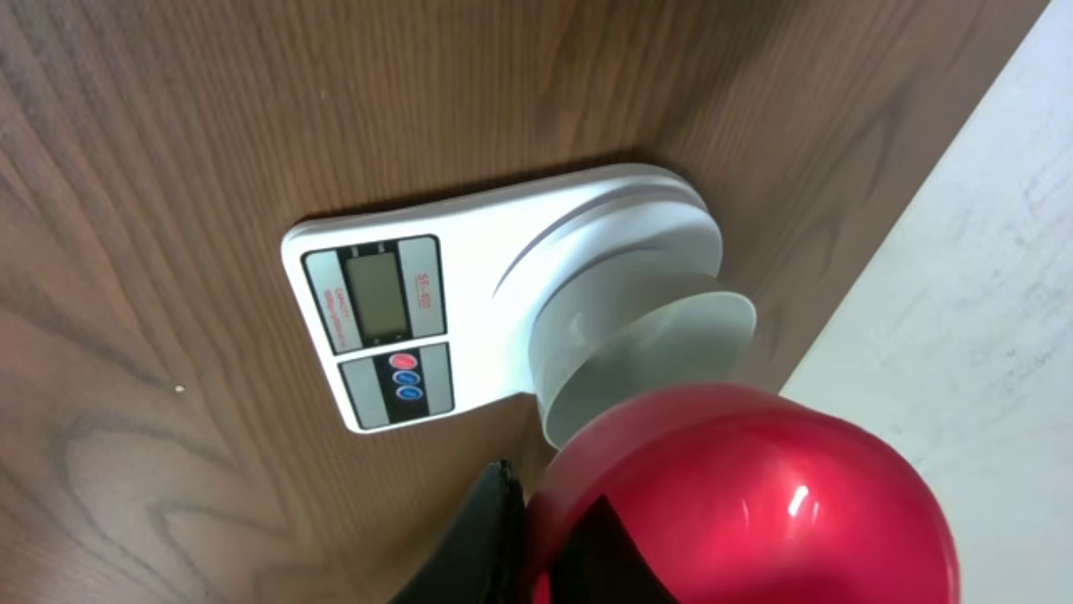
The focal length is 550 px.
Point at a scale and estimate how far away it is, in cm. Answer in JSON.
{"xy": [533, 287], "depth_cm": 26.1}
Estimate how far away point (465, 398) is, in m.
0.326
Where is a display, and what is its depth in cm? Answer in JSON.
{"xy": [371, 269], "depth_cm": 22.9}
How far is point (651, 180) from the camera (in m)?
0.264
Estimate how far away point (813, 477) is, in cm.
9.8
